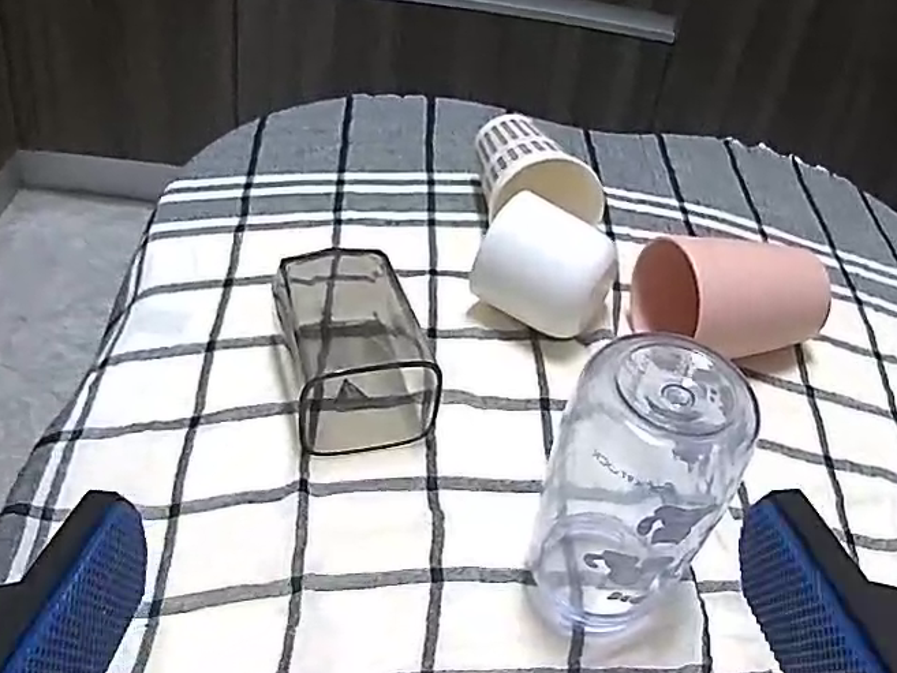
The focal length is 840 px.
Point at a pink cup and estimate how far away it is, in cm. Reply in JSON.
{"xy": [731, 298], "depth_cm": 42.2}
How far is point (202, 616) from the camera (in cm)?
30.8
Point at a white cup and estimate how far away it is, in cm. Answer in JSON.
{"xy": [541, 262], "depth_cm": 43.6}
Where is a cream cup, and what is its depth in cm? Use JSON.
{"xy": [535, 169], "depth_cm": 48.4}
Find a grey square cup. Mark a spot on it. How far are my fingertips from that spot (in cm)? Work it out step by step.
Where the fingertips would meet: at (440, 492), depth ≈ 13.1 cm
Grey square cup: at (354, 351), depth ≈ 36.9 cm
Ahead = object depth - fingertip depth = 36.9 - 13.1 = 23.8 cm
Right of the fingertips ≈ -3.9 cm
Down from the fingertips ≈ 0.0 cm
Total distance = √(ahead² + right² + down²) = √(23.8² + (-3.9)² + 0.0²) = 24.1 cm
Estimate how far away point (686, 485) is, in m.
0.26
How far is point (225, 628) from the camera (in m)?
0.30
